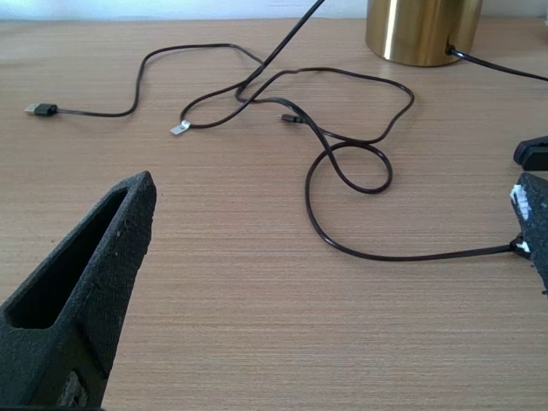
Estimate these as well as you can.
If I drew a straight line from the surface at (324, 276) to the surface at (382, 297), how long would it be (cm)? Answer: Looks like 4.0 cm.
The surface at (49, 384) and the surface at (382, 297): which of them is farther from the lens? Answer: The surface at (382, 297) lies farther out.
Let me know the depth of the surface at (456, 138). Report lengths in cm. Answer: It's roughly 39.4 cm from the lens.
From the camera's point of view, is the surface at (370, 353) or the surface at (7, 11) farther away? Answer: That's the surface at (7, 11).
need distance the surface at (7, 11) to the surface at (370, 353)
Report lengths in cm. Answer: It's about 57.9 cm.
